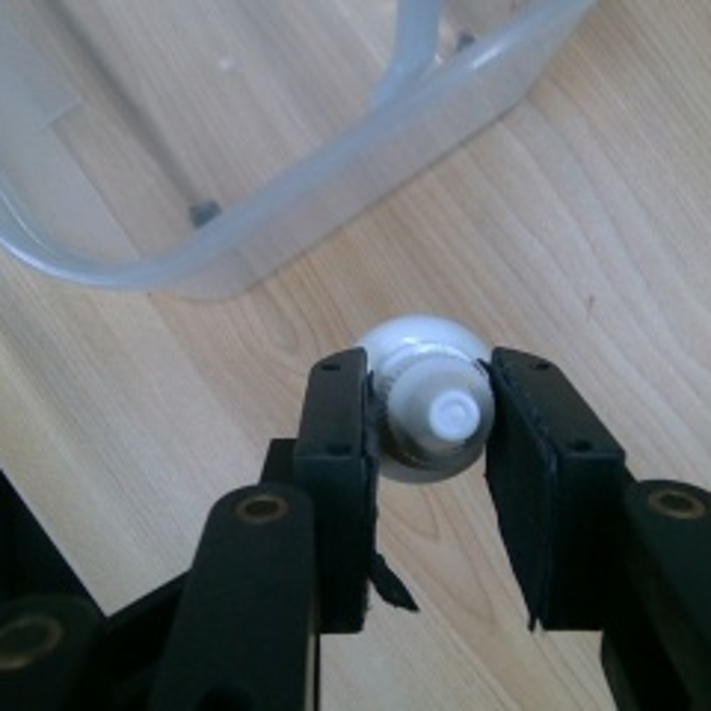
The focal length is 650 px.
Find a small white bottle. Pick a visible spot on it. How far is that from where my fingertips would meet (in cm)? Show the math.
Where the fingertips would meet: at (426, 393), depth: about 11.2 cm
Small white bottle: at (425, 354), depth: about 10.1 cm
Ahead = object depth - fingertip depth = 10.1 - 11.2 = -1.1 cm
Right of the fingertips: about -0.1 cm
Down from the fingertips: about -0.7 cm
Straight-line distance = sqrt(ahead^2 + right^2 + down^2) = sqrt((-1.1)^2 + (-0.1)^2 + (-0.7)^2) = 1.3 cm
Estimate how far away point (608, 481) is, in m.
0.073
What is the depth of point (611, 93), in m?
0.250
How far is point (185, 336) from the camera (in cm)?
24.2
